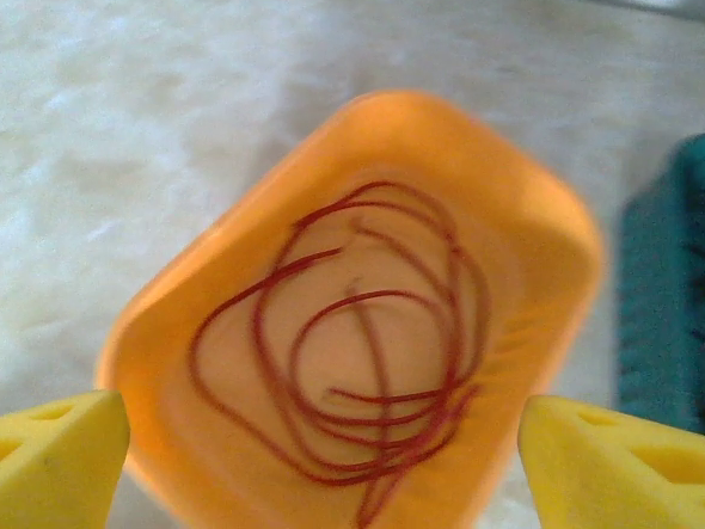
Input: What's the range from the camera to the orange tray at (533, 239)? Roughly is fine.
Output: 11 inches
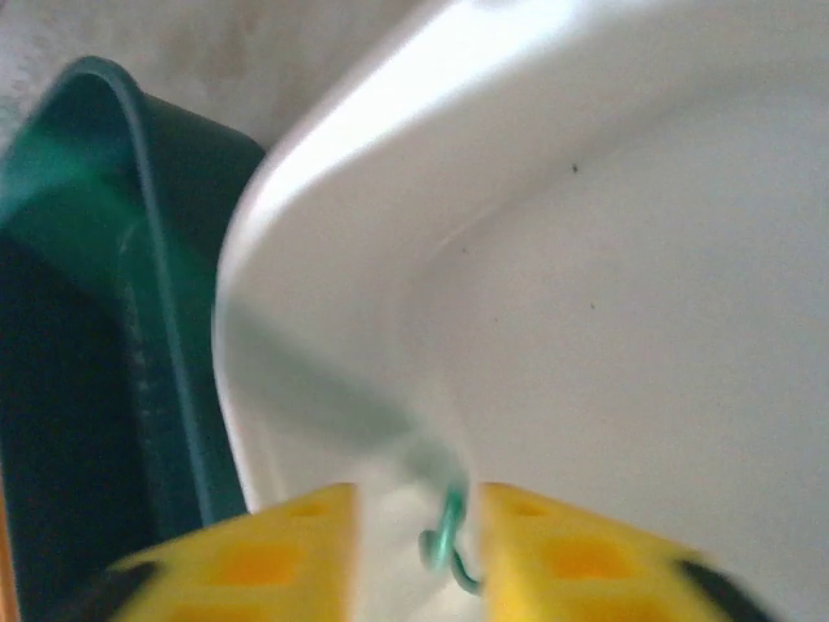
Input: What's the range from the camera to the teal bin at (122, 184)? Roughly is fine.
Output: 10 inches
